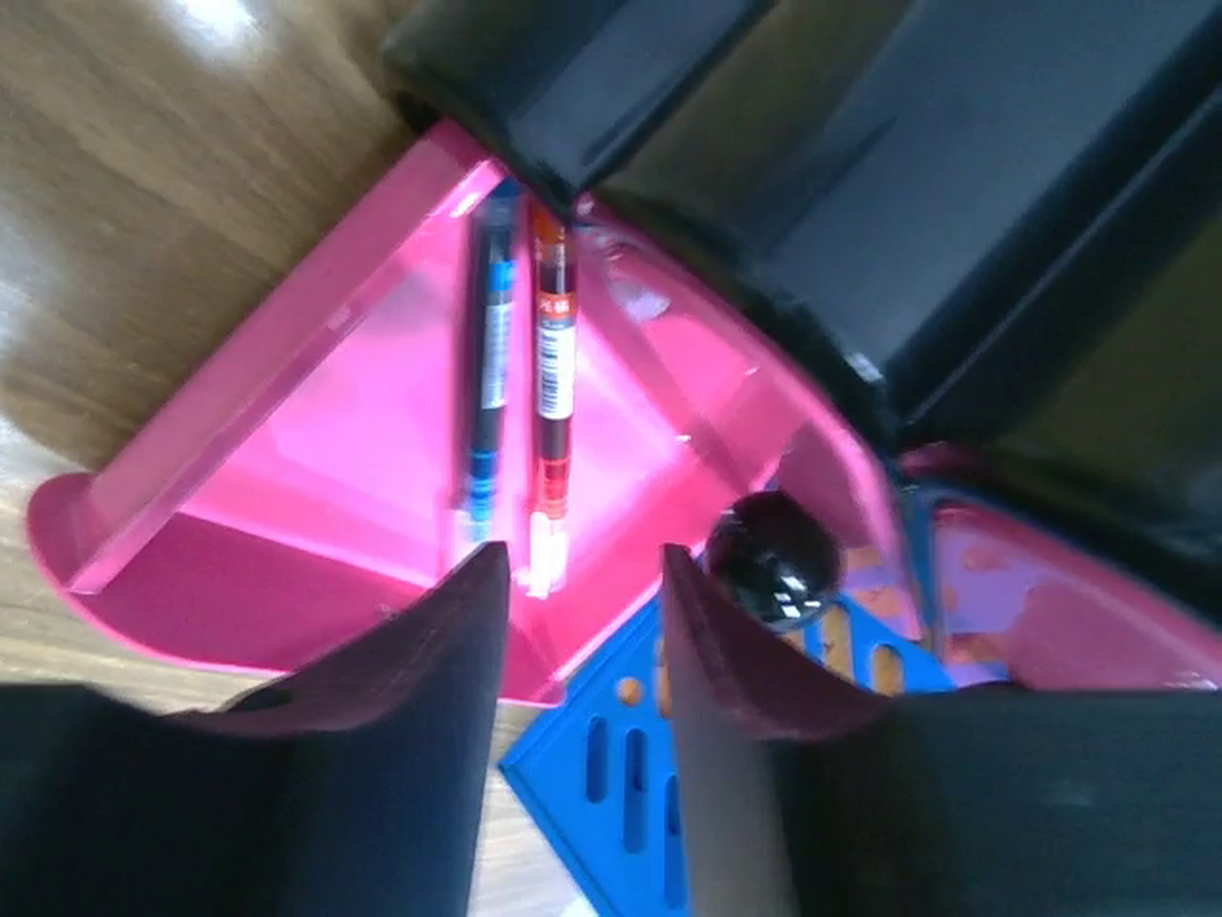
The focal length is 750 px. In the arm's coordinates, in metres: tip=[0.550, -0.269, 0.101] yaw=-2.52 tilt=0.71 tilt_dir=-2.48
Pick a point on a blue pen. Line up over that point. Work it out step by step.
Blue pen: at (499, 211)
Where the gripper would land: (415, 392)
Error right in the image ≈ 0.023 m
Error up in the image ≈ 0.045 m
Image right, in the arm's axes = (cos(yaw), sin(yaw)) = (cos(-2.52), sin(-2.52)) = (-0.813, -0.582)
Image up, in the arm's axes = (-sin(yaw), cos(yaw)) = (0.582, -0.813)
Move = error right · image right + error up · image up = 0.023 · (-0.813, -0.582) + 0.045 · (0.582, -0.813) = (0.007, -0.050) m
New position = tip + move = (0.550, -0.269) + (0.007, -0.050) = (0.557, -0.319) m
Length of the move = √(0.007² + (-0.050)²) = 0.050 m
Lined up before moving (within 0.02 m)? 0.050 ≥ 0.02, so no
